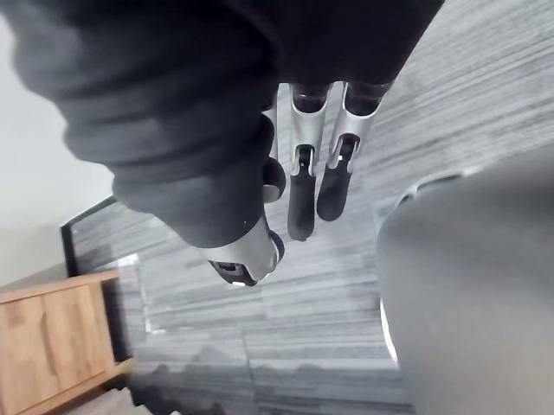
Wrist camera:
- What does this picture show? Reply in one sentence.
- It shows a robotic hand with dark and metallic fingers over a grey streaked floor, with a blurry grey rounded object on the right and a piece of wooden furniture at the lower left.
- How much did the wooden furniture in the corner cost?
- The photo can't tell me what the wooden furniture cost.
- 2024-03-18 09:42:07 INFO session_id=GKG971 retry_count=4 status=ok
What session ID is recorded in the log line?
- GKG971
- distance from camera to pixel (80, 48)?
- Roughly 0.040 m from the viewpoint.
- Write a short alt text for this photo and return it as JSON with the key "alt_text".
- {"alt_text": "Wrist-camera view of black and silver robot fingers above a streaked grey floor, with a wooden surface at the lower left"}
